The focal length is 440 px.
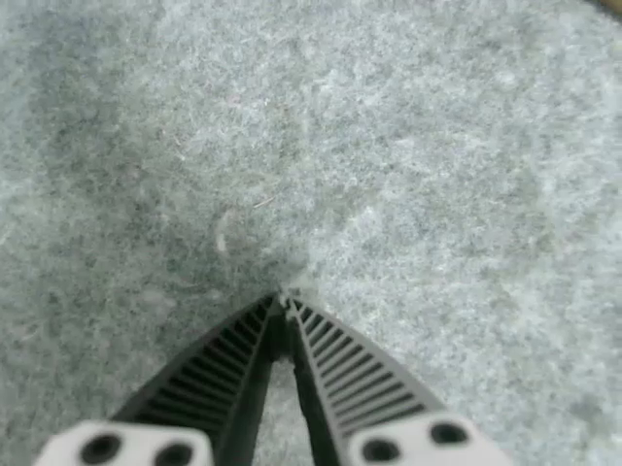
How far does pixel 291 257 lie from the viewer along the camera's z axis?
13.3 centimetres

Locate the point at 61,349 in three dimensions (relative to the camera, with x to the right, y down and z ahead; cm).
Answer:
(-7.6, 3.5, 13.5)

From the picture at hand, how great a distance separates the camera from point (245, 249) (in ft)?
0.439

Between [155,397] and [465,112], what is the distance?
114mm

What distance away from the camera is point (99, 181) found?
139 mm

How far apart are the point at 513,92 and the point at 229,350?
0.365 ft

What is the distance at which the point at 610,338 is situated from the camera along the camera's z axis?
125mm

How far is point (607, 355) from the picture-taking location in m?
0.124

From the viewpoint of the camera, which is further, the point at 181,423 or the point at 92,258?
the point at 92,258

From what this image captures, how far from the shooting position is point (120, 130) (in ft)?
0.460

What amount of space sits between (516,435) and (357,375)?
65mm

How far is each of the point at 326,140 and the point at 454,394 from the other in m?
0.084

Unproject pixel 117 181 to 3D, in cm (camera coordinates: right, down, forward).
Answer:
(-6.1, -1.7, 13.9)

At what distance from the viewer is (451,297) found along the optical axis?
5.06 inches

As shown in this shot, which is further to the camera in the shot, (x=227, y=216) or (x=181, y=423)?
(x=227, y=216)

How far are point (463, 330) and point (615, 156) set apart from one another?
0.225 feet

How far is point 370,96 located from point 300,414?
0.097 m

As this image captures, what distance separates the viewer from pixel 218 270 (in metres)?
0.134

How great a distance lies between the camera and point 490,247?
5.09 inches

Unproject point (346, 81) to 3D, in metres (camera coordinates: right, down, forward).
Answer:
(0.011, -0.048, 0.137)
